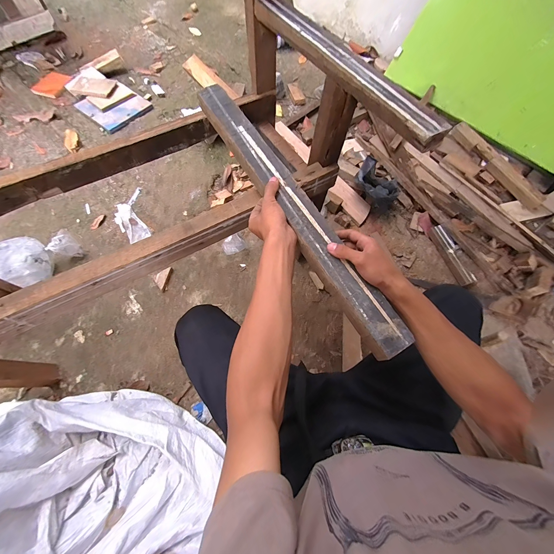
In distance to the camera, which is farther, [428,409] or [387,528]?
[428,409]

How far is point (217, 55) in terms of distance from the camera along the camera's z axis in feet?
4.585

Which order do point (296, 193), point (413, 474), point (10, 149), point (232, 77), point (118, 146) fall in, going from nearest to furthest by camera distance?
point (413, 474) < point (296, 193) < point (118, 146) < point (10, 149) < point (232, 77)

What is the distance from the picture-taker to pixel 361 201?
103.8 cm

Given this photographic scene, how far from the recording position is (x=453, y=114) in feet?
3.870

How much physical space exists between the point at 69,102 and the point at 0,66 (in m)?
0.490

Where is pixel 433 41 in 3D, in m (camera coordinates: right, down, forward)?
(0.695, -1.048, 1.119)

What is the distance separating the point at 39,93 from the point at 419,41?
1791 millimetres

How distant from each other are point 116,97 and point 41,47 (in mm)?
664

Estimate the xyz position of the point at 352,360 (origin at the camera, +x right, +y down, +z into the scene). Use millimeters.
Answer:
(244, 268, 809)

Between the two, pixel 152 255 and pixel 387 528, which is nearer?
pixel 387 528

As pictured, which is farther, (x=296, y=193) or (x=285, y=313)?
(x=296, y=193)

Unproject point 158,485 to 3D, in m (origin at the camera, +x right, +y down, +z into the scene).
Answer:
(-0.302, 0.532, 0.643)

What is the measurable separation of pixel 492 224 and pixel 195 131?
115.8 centimetres

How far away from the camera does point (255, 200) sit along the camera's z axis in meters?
0.512

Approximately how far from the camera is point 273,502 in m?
0.200

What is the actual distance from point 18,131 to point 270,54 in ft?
4.214

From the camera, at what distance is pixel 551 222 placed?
3.578 feet

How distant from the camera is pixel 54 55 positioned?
1.337 metres

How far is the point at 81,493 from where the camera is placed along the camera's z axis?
0.598m

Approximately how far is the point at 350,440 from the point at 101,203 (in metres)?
1.161

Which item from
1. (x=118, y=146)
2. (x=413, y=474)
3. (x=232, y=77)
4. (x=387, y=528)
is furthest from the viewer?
(x=232, y=77)

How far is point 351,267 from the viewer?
0.416 m
